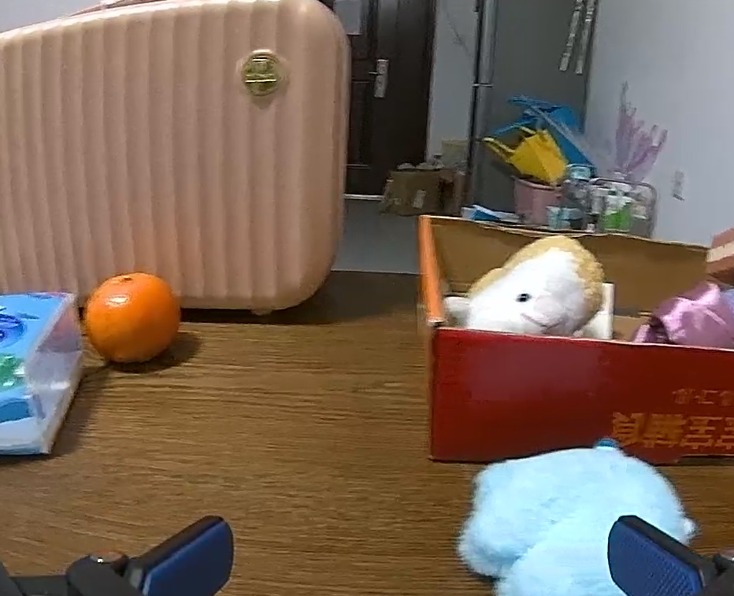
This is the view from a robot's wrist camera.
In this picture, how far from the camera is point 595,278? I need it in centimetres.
Approx. 32.8 cm.

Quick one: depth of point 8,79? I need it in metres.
Approx. 0.360 m.

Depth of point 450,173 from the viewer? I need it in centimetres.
Approx. 414.5 cm.

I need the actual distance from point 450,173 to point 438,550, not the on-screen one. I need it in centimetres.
Approx. 409.2 cm.

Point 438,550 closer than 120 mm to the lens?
No.

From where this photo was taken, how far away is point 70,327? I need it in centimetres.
Approx. 32.7 cm.

